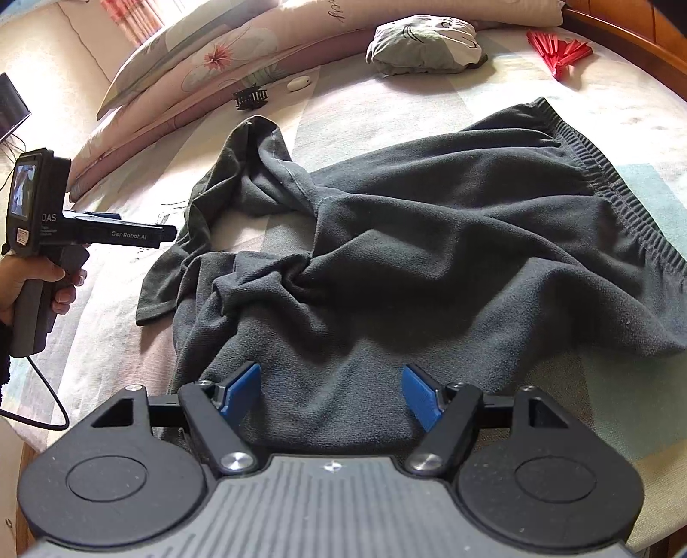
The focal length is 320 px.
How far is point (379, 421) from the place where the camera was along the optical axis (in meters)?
0.162

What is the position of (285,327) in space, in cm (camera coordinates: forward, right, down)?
(18.6, -2.8, 1.9)

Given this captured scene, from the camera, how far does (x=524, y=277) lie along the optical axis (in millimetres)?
159

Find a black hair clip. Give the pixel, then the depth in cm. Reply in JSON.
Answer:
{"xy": [251, 99], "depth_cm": 60.3}

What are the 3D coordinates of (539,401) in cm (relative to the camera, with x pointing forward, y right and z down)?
(7.4, 5.9, 3.1)

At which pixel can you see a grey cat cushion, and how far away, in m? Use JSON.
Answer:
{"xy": [424, 43], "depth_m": 0.374}

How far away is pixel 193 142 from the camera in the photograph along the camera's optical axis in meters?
0.636

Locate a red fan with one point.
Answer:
(558, 47)

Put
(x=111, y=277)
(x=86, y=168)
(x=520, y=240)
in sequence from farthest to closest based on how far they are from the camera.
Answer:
(x=86, y=168) → (x=111, y=277) → (x=520, y=240)

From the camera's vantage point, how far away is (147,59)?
0.663 m

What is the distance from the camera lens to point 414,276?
192mm

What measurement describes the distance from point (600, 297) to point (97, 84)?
9.835 ft

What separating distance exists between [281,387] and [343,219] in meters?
0.125

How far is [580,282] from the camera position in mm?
131

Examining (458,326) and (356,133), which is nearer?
(458,326)

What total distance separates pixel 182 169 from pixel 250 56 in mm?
376

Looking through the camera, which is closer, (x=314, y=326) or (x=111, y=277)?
(x=314, y=326)

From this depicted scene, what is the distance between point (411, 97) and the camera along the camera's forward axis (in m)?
0.388

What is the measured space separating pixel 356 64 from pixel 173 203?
491 mm

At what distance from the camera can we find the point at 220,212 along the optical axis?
365 millimetres
